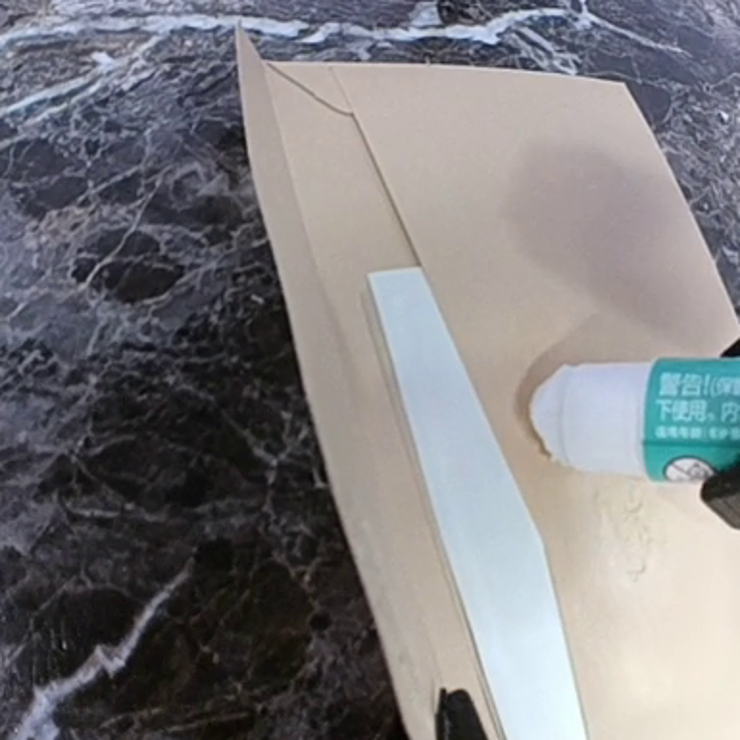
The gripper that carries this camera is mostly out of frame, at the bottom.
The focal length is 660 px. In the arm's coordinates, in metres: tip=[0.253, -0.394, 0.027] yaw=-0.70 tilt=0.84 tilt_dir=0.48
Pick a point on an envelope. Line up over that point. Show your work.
Envelope: at (518, 183)
Going straight down, the gripper lands at: (405, 704)
Gap right in the picture ≈ 0.028 m
Gap up in the picture ≈ 0.110 m
Picture right, in the arm's axes = (cos(yaw), sin(yaw)) = (cos(-0.70), sin(-0.70)) = (0.765, -0.644)
Picture up, in the arm's axes = (-sin(yaw), cos(yaw)) = (0.644, 0.765)
Move = gap right × picture right + gap up × picture up = 0.028 × (0.765, -0.644) + 0.110 × (0.644, 0.765) = (0.092, 0.066) m
New position = tip + move = (0.253, -0.394) + (0.092, 0.066) = (0.345, -0.328) m
Distance to move = √(0.092² + 0.066²) = 0.113 m
Lined up before moving (within 0.02 m)? 0.113 ≥ 0.02, so no
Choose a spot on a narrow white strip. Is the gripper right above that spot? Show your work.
Narrow white strip: at (491, 539)
Going straight down, the gripper lands at: (405, 704)
Gap right in the picture ≈ 0.017 m
Gap up in the picture ≈ 0.030 m
Picture right, in the arm's axes = (cos(yaw), sin(yaw)) = (cos(-0.70), sin(-0.70)) = (0.765, -0.644)
Picture up, in the arm's axes = (-sin(yaw), cos(yaw)) = (0.644, 0.765)
Move = gap right × picture right + gap up × picture up = 0.017 × (0.765, -0.644) + 0.030 × (0.644, 0.765) = (0.032, 0.012) m
New position = tip + move = (0.253, -0.394) + (0.032, 0.012) = (0.285, -0.382) m
Distance to move = √(0.032² + 0.012²) = 0.034 m
Lined up (within 0.02 m)? 0.034 ≥ 0.02, so no
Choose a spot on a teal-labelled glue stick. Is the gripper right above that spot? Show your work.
Teal-labelled glue stick: at (666, 418)
Going straight down, the gripper lands at: (405, 704)
Gap right in the picture ≈ 0.036 m
Gap up in the picture ≈ 0.047 m
Picture right, in the arm's axes = (cos(yaw), sin(yaw)) = (cos(-0.70), sin(-0.70)) = (0.765, -0.644)
Picture up, in the arm's axes = (-sin(yaw), cos(yaw)) = (0.644, 0.765)
Move = gap right × picture right + gap up × picture up = 0.036 × (0.765, -0.644) + 0.047 × (0.644, 0.765) = (0.058, 0.013) m
New position = tip + move = (0.253, -0.394) + (0.058, 0.013) = (0.311, -0.381) m
Distance to move = √(0.058² + 0.013²) = 0.059 m
Lined up (within 0.02 m)? 0.059 ≥ 0.02, so no
